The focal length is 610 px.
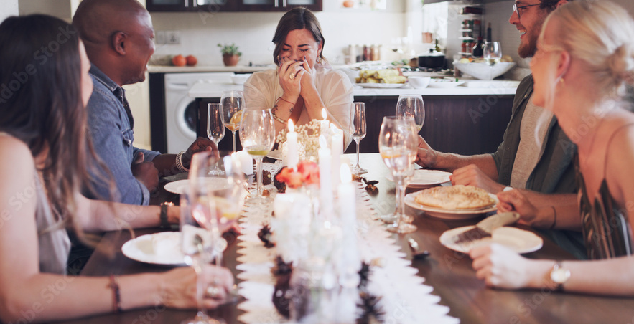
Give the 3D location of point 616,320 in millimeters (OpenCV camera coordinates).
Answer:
(466, 248, 956)

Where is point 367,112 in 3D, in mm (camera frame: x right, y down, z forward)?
(310, -303, 3723)

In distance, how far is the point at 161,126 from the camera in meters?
6.05

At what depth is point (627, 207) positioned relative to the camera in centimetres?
118

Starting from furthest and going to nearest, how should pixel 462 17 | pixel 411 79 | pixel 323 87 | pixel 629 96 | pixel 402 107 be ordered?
pixel 462 17, pixel 411 79, pixel 323 87, pixel 402 107, pixel 629 96

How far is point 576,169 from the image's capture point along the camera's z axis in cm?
142

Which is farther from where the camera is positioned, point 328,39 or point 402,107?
point 328,39

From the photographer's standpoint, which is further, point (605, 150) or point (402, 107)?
point (402, 107)

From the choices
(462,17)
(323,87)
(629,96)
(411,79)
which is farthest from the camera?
(462,17)

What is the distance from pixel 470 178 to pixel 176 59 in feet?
17.3

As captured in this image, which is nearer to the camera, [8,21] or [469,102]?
[8,21]

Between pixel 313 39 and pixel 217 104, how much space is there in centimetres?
90

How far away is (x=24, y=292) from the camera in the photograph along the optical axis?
100cm

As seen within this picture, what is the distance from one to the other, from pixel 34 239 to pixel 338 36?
21.1 ft

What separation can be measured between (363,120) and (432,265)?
0.91 meters

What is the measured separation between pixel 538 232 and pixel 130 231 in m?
0.98

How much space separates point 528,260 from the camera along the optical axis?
110 centimetres

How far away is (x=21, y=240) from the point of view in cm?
103

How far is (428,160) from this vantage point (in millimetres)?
2186

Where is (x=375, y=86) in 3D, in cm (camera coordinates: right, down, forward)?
(36, -46, 375)

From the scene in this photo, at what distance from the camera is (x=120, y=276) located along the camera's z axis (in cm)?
103

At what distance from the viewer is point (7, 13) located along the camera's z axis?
8.61 feet

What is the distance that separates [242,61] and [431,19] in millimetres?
2125
